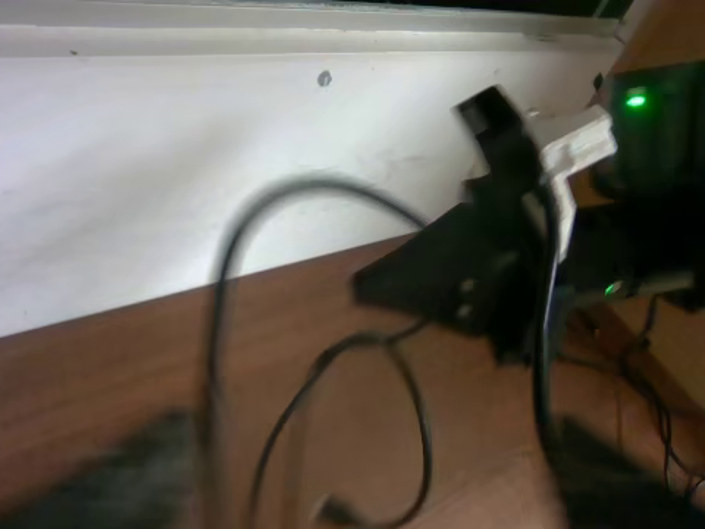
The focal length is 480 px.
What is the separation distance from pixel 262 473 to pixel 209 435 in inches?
3.12

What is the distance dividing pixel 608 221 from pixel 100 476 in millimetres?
256

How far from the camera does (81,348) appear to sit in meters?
0.617

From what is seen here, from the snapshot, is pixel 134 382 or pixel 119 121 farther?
pixel 134 382

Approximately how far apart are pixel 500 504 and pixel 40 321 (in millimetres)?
632

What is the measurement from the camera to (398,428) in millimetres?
650

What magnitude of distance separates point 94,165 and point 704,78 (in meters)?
0.498

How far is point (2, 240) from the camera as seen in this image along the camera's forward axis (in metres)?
0.499

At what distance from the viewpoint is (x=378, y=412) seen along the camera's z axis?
0.657 m

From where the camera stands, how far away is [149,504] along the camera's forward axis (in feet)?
0.267

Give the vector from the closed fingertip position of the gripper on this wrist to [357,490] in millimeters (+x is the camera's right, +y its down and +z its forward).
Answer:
(2, 243, 489)

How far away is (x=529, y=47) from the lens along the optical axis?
667mm

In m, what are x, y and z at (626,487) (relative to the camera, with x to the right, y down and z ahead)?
(0.039, 0.032, 0.065)

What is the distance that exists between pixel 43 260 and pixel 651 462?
34.62 inches

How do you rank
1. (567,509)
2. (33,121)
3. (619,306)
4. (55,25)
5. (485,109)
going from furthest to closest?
(619,306), (33,121), (55,25), (485,109), (567,509)

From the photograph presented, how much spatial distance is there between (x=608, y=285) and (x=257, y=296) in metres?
0.565

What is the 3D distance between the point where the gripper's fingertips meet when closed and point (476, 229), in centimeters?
16.9

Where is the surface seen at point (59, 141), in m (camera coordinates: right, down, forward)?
(-0.266, -0.112, 0.447)

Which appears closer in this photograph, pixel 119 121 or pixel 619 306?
pixel 119 121

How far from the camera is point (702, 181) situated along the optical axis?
0.715ft

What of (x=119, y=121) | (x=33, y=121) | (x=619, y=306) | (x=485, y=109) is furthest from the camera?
(x=619, y=306)

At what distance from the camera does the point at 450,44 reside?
0.594 meters

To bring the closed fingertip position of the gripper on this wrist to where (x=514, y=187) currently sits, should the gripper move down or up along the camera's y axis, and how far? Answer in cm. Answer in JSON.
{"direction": "up", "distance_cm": 6.8}

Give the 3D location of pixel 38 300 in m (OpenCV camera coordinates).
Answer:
(-0.371, 0.043, 0.583)

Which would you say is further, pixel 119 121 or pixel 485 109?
pixel 119 121

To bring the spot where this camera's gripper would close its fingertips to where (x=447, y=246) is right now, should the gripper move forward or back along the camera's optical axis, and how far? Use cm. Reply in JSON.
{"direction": "forward", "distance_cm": 15.2}

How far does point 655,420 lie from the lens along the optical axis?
0.761 metres
